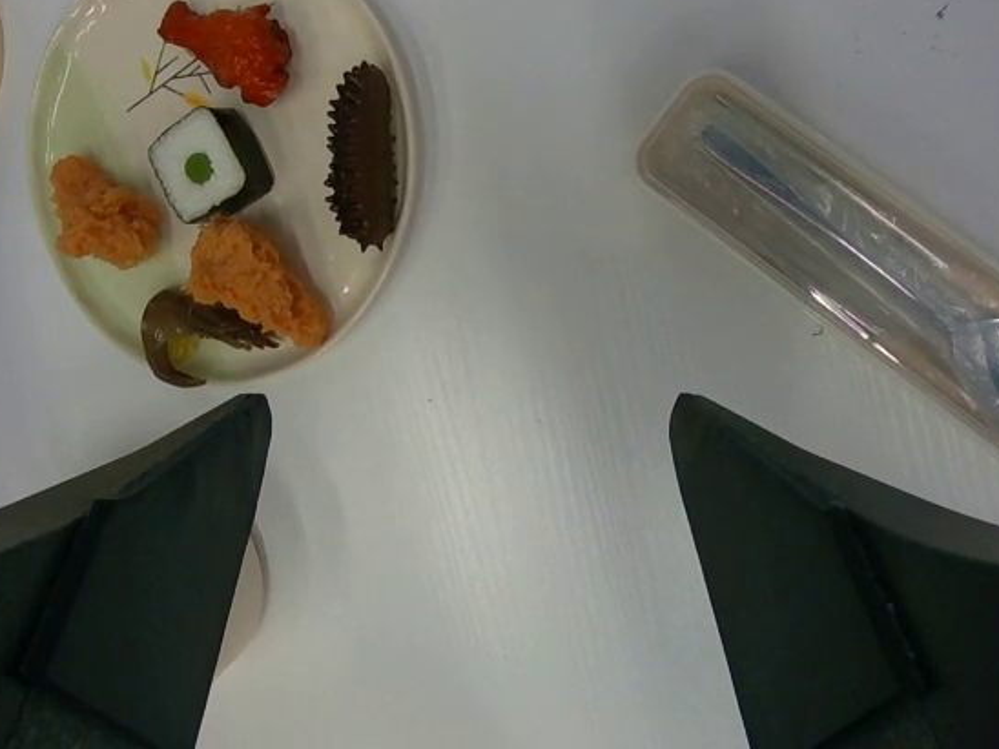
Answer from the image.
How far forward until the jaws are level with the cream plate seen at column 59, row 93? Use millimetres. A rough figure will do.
235 mm.
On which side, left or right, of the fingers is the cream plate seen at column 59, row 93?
Left.
